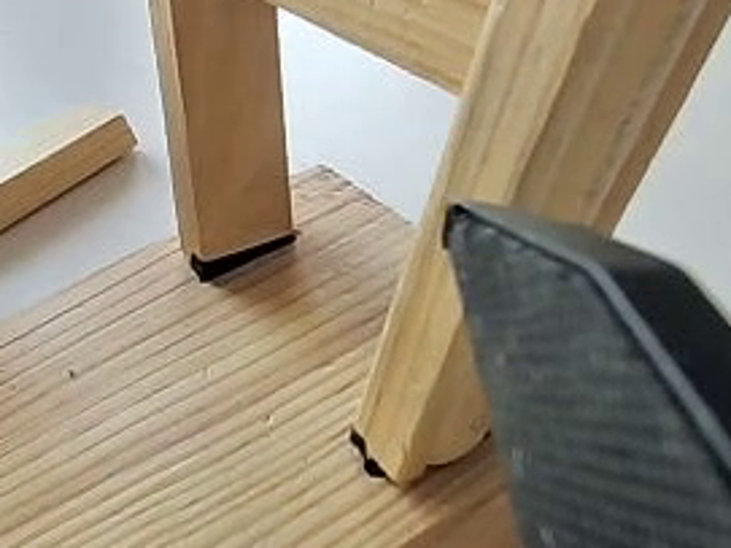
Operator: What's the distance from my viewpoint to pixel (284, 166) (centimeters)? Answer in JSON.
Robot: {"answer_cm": 25.5}
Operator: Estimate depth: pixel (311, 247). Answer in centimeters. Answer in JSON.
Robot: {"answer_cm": 27.0}
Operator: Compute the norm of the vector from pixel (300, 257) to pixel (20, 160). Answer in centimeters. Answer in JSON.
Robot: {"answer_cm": 15.5}
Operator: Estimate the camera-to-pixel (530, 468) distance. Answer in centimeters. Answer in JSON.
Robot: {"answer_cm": 9.1}
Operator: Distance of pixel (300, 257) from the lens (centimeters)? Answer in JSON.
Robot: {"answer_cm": 26.6}
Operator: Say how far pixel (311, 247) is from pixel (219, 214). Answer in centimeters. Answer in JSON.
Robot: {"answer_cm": 3.4}
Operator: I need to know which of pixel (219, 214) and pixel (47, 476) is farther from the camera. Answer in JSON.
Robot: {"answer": "pixel (219, 214)"}
